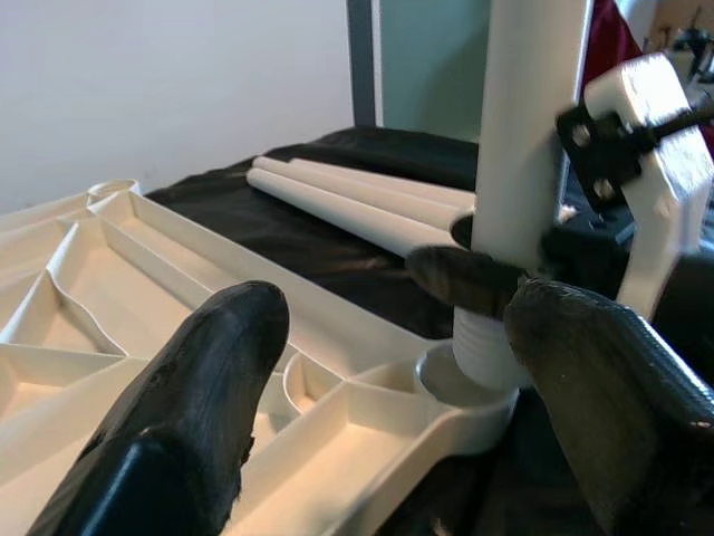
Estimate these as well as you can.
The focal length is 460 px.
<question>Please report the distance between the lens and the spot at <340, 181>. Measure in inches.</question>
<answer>about 18.1 in</answer>
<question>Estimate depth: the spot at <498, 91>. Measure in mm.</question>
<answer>about 162 mm</answer>
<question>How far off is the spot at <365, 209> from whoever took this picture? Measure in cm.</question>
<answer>about 40.6 cm</answer>
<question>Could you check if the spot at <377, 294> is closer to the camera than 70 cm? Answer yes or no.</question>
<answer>yes</answer>
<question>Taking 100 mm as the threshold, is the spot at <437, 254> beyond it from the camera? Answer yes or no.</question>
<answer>yes</answer>
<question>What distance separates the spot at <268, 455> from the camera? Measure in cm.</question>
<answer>about 18.7 cm</answer>
